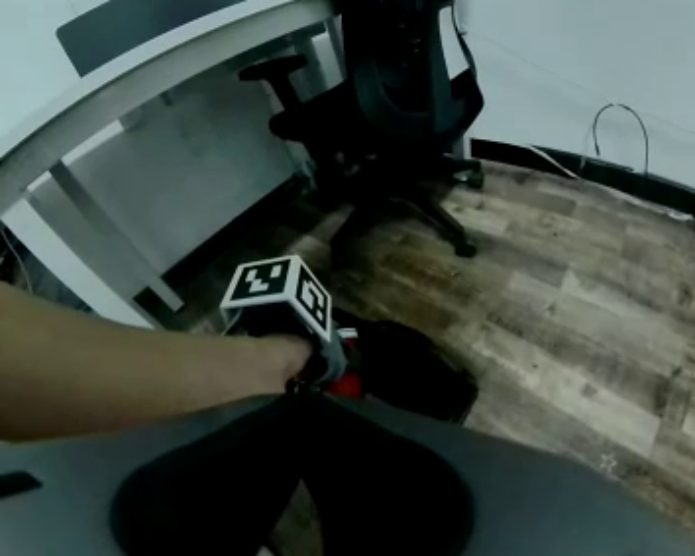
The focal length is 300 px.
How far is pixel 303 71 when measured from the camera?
1056 millimetres

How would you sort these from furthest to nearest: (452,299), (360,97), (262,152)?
(262,152) → (452,299) → (360,97)

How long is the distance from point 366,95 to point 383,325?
1.505 ft

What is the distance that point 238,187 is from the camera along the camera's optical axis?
46.04 inches

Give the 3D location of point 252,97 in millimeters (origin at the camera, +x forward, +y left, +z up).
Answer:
(1026, 371, 727)

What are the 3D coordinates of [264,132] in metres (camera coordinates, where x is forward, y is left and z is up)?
(1.139, 0.347, 0.619)

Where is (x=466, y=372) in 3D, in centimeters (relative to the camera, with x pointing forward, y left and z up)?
(38.1, -15.7, -12.5)

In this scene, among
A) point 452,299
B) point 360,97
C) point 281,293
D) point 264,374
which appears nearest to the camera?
point 264,374

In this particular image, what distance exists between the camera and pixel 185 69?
348 millimetres

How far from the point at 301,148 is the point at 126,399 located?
49.21 inches

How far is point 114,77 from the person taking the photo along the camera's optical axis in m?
0.268

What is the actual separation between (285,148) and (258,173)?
0.180 metres

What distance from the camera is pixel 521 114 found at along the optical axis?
945 millimetres

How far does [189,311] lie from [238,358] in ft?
3.272

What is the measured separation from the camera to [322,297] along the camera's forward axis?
29.9 cm

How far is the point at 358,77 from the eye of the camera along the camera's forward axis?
1.764 ft

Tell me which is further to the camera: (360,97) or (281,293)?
(360,97)

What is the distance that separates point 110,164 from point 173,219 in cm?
31.7

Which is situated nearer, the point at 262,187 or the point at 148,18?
the point at 148,18

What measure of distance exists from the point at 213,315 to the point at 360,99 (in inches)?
33.19

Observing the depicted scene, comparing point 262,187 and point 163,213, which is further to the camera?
point 262,187

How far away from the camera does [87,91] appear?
252mm

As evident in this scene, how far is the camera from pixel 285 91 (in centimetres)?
65.3
